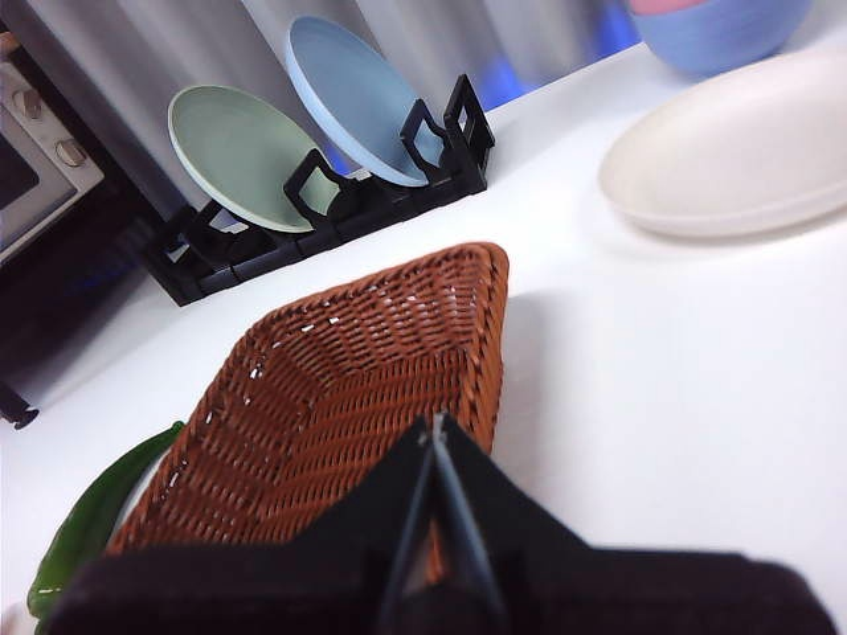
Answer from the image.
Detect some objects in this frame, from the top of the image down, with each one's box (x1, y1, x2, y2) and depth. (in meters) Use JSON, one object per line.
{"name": "blue bowl", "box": [631, 0, 811, 75], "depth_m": 0.480}
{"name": "blue plate", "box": [286, 16, 443, 187], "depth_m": 0.609}
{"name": "white oval plate", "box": [600, 49, 847, 237], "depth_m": 0.409}
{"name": "black dish rack", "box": [143, 75, 495, 306], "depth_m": 0.725}
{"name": "green plate", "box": [168, 85, 337, 233], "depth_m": 0.650}
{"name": "brown wicker basket", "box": [109, 243, 508, 554], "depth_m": 0.414}
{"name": "green cucumber", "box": [26, 421, 184, 620], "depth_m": 0.391}

